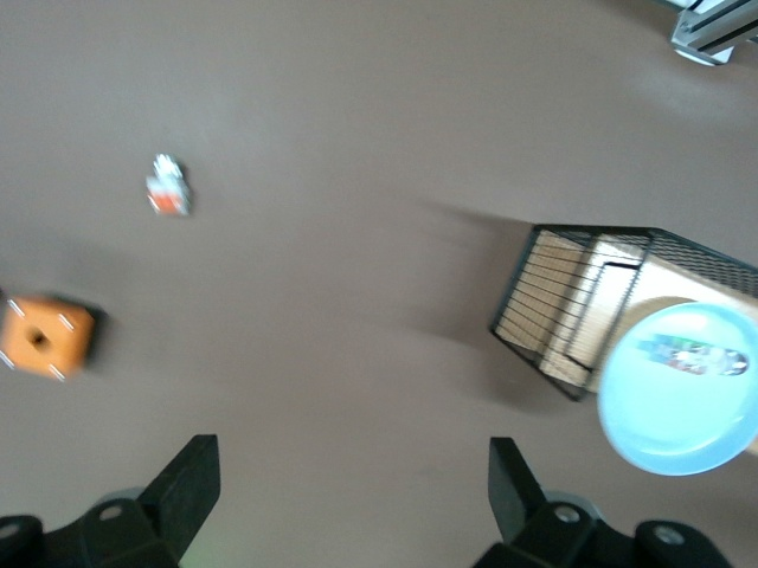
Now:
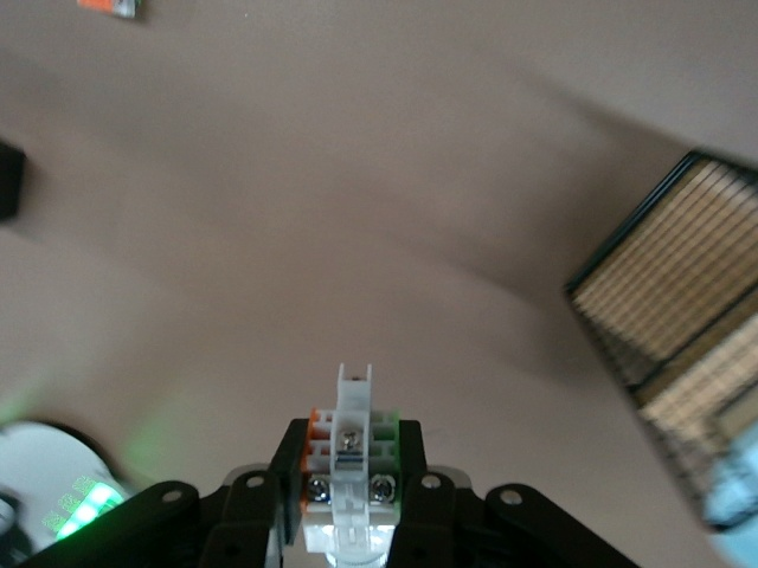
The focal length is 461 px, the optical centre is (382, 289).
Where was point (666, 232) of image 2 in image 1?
[533, 274]
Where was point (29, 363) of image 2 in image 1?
[90, 489]
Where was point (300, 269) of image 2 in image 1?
[306, 355]
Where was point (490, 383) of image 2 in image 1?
[461, 416]
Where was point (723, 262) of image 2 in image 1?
[559, 277]
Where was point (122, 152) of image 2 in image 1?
[175, 297]
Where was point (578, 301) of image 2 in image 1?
[499, 335]
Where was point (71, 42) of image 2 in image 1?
[144, 235]
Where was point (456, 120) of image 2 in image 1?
[390, 236]
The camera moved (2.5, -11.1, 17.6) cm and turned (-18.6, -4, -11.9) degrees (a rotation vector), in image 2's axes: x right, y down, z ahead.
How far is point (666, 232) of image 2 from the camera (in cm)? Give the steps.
In image 1: (533, 274)
Lens distortion: small
Corrected for the turn = (533, 274) rotated by (18.6, 4, 11.9) degrees = (595, 155)
Shift in y = 155 - 232 = -77 px
Pixels from centre = 155 - 289 = -134 px
Depth = (focal length · move down - pixels from centre · move ahead) / shift = (461 · (-11.1) - (-134) · 17.6) / (-77) = (-5117.1 - (-2358.4)) / (-77) = -2758.7 / (-77) = 35.8 cm
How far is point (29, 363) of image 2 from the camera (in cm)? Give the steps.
In image 1: (90, 489)
Lens distortion: small
Corrected for the turn = (90, 489) rotated by (18.6, 4, 11.9) degrees = (132, 271)
Shift in x = 132 - 29 = 103 px
Pixels from centre = 132 - 382 = -250 px
Depth = (focal length · move right - pixels from centre · move ahead) / shift = (461 · 2.5 - (-250) · 17.6) / 103 = (1152.5 - (-4400)) / 103 = 5552.5 / 103 = 53.9 cm
